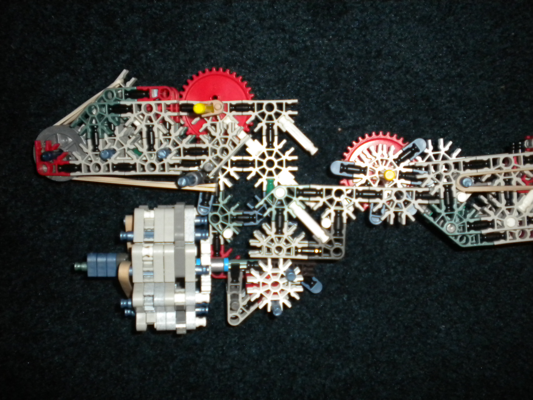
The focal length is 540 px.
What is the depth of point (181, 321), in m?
0.344
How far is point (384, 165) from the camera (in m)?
0.341
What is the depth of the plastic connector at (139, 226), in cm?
34.2
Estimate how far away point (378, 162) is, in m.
0.346
